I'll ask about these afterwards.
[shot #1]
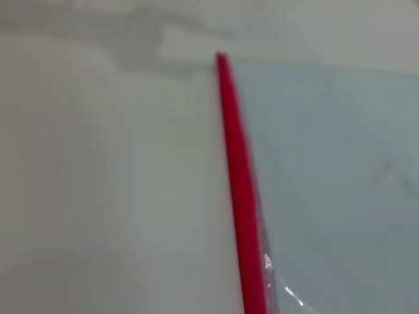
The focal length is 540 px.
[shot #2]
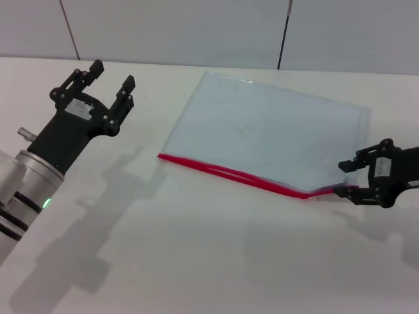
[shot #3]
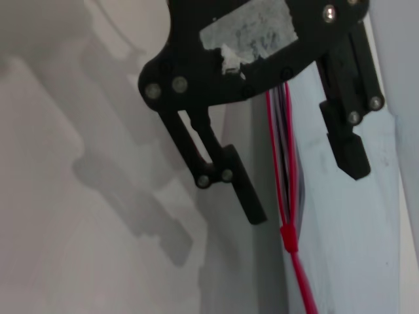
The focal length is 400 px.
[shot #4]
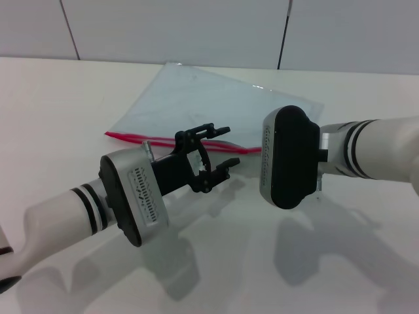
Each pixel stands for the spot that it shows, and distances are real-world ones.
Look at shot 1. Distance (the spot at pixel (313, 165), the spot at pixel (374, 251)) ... 6.1 centimeters.
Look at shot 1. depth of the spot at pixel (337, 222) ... 29.4 centimeters.
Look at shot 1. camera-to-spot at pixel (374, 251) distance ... 28.6 centimeters.
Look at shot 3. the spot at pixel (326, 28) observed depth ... 16.2 centimeters.
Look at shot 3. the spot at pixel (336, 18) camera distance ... 16.1 centimeters.
